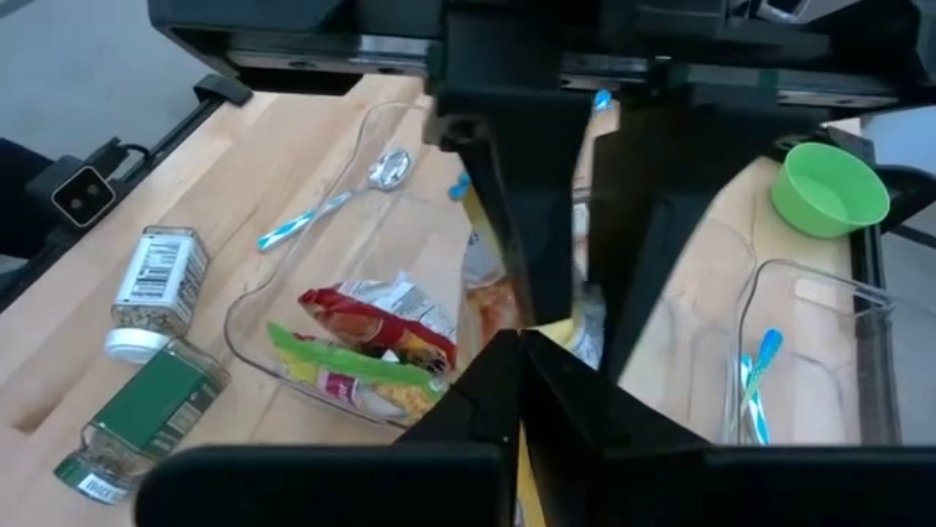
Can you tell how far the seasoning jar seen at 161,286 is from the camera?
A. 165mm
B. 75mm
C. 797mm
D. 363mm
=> D.
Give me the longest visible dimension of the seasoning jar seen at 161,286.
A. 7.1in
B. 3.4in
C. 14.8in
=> B.
